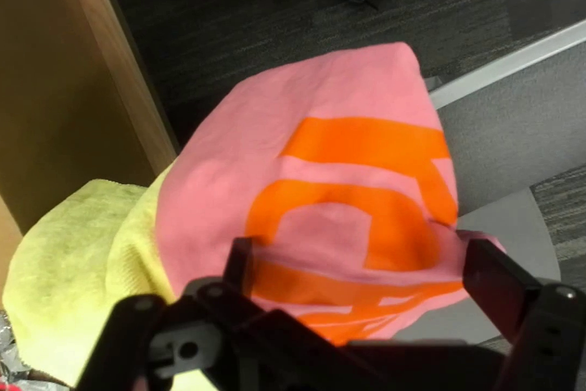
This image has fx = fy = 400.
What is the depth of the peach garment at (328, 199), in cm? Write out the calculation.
Real size ≈ 12.8 cm
Opposite edges: (156, 229), (454, 178)
Apparent size = sqrt((454 - 156)^2 + (229 - 178)^2) = 302 px
Depth = focal length * real size / apparent size = 400 * 12.8 / 302 = 17.0 cm
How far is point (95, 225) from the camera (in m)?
0.260
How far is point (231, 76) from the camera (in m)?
1.190
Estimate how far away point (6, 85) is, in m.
0.308
